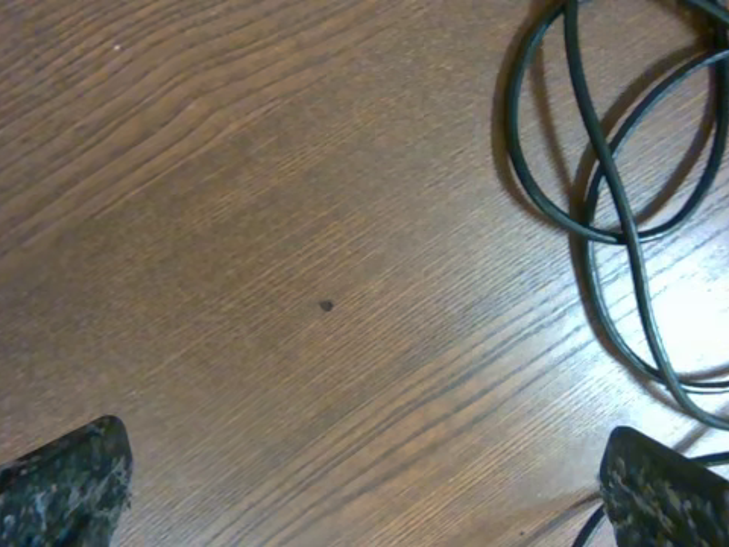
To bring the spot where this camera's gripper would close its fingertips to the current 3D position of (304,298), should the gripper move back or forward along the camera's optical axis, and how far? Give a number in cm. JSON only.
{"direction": "forward", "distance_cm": 11.2}

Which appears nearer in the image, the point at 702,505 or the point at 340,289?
the point at 702,505

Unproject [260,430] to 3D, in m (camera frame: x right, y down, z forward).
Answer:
(-0.044, 0.066, 0.209)

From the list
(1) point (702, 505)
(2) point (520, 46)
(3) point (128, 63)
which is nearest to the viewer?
(1) point (702, 505)

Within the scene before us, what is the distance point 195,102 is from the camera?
192 millimetres

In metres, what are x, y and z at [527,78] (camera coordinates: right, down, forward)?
(0.072, -0.086, 0.214)

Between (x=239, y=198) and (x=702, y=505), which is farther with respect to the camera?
(x=239, y=198)

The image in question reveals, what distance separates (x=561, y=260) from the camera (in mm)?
226

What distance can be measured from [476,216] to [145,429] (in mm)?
164

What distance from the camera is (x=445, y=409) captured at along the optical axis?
0.223 meters

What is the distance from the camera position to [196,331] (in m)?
0.200

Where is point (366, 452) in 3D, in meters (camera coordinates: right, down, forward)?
(0.001, 0.079, 0.218)

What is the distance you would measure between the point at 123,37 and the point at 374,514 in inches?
8.72

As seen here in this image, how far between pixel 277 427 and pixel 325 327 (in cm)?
4.7

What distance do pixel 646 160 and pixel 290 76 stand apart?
0.548 feet

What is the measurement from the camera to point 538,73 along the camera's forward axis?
21.5 centimetres

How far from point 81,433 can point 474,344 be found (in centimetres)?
17.0

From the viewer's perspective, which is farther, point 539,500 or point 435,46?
point 539,500

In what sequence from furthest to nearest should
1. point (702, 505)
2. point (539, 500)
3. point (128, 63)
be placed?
point (539, 500) → point (128, 63) → point (702, 505)

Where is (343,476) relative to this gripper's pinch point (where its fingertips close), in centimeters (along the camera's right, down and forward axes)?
(-1.0, 5.5, 12.2)

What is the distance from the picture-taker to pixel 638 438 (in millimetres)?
85

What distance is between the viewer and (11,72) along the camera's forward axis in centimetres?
18.1

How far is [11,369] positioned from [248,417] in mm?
91

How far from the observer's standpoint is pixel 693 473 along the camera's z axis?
7.2 centimetres

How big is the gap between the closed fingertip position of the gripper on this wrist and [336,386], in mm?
119

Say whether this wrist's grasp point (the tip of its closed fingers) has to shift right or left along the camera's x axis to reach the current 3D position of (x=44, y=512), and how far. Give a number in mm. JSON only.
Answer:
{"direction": "left", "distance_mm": 47}

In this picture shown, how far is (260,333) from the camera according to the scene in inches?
8.07
